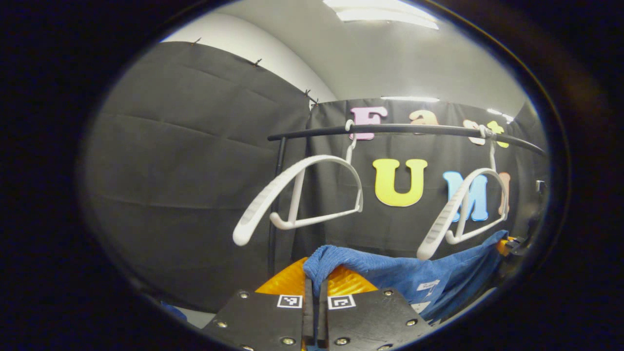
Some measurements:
Q: Which would the camera see as farther away: the black rail at x=404, y=129 or the point at x=419, y=174?
A: The point at x=419, y=174
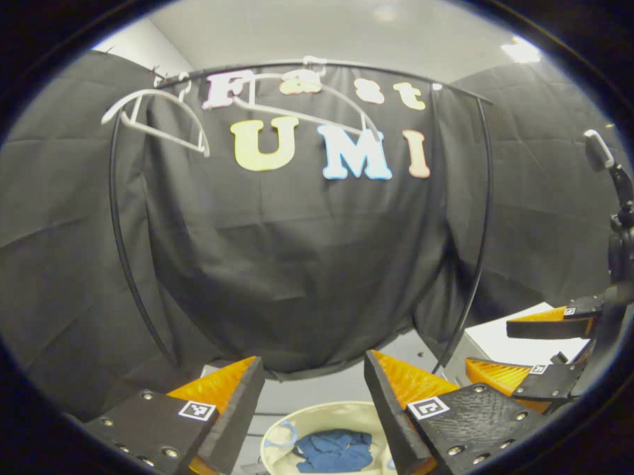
Q: Which would the camera see as farther away: the point at x=468, y=323 or the point at x=135, y=231?
A: The point at x=468, y=323
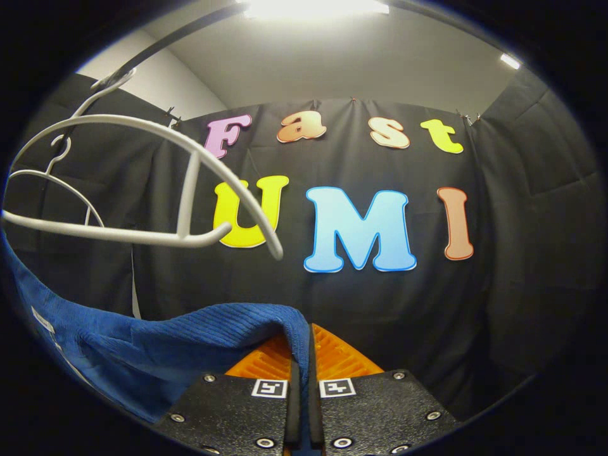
Q: Which would the camera see as farther away: the point at x=400, y=203 or the garment at x=163, y=342?
A: The point at x=400, y=203
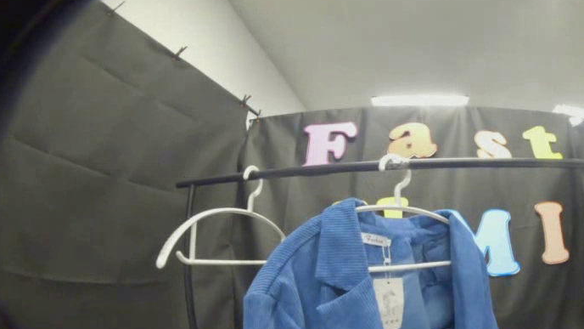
Q: Which would the camera see as farther away: the black rail at x=410, y=164 or the point at x=419, y=72?
A: The point at x=419, y=72
